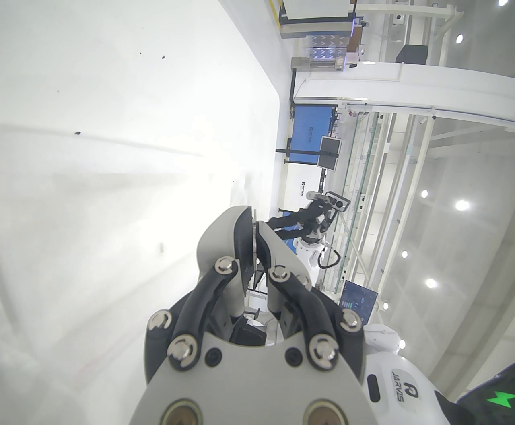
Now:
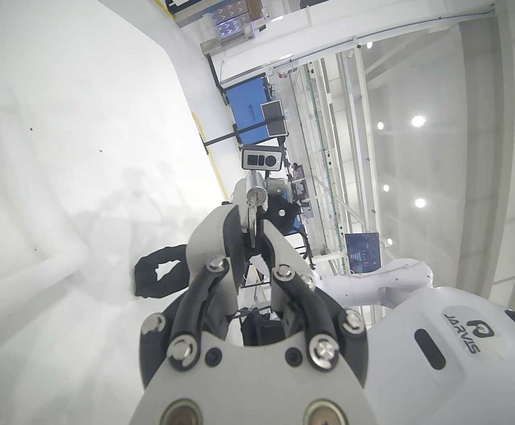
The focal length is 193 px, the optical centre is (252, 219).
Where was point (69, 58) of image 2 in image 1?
[237, 120]
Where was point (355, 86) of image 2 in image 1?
[415, 147]
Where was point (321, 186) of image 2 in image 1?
[342, 225]
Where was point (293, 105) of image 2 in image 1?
[350, 140]
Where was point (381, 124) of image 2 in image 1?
[426, 192]
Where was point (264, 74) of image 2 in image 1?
[336, 105]
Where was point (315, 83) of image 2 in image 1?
[379, 129]
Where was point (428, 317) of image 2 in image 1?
[381, 369]
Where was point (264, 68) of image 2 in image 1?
[339, 101]
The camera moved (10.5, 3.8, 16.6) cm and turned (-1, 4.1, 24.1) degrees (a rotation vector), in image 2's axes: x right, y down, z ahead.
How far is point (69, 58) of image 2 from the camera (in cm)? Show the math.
Same point in image 1: (237, 120)
Lens distortion: too large to triangulate
Depth ≈ 23.4 cm
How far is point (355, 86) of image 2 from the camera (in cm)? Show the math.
Same point in image 1: (415, 147)
Lens distortion: too large to triangulate
Depth ≈ 415.8 cm
